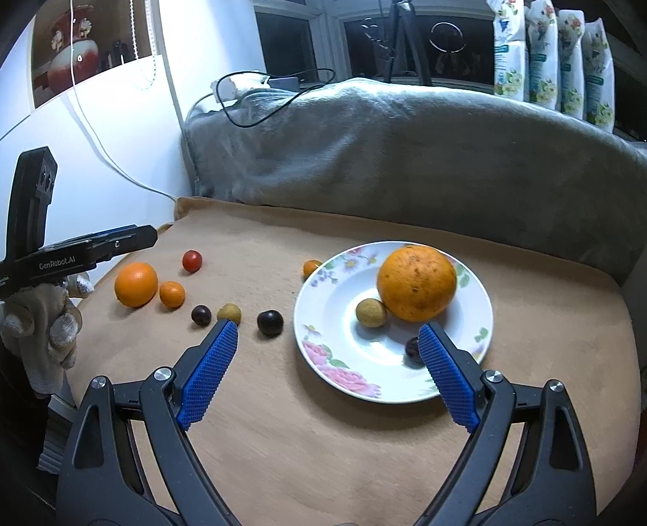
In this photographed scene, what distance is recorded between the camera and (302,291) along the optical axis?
236mm

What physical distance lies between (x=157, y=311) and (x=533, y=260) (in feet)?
1.62

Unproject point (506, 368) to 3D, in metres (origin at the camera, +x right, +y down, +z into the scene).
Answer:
(0.159, 0.094, 0.162)

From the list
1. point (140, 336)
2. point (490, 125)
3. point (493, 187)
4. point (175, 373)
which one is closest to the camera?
point (175, 373)

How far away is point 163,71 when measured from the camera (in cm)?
32.6

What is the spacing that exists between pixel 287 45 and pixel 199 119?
610 mm

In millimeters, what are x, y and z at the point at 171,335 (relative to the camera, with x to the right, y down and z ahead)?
(-181, 88, 252)

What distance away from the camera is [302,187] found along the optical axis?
333 millimetres

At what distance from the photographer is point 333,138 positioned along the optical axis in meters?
0.28

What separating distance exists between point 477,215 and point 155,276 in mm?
446

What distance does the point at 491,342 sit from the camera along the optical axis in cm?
18.4

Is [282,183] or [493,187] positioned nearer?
[493,187]

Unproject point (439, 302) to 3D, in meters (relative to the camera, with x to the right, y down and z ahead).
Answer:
(0.094, 0.033, 0.189)

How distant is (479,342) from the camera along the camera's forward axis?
166mm

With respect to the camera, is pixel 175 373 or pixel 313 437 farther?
pixel 313 437

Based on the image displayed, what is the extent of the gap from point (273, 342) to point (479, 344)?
0.18 m

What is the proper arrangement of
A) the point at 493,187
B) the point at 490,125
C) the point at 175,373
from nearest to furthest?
1. the point at 175,373
2. the point at 490,125
3. the point at 493,187

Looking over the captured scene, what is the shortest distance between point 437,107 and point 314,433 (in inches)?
12.45

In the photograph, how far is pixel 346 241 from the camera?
1.075 feet

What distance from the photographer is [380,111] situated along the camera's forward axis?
23.0 centimetres

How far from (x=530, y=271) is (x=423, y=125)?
20.8 centimetres

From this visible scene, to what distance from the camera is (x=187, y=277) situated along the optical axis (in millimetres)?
334

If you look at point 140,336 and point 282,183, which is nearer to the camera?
point 140,336
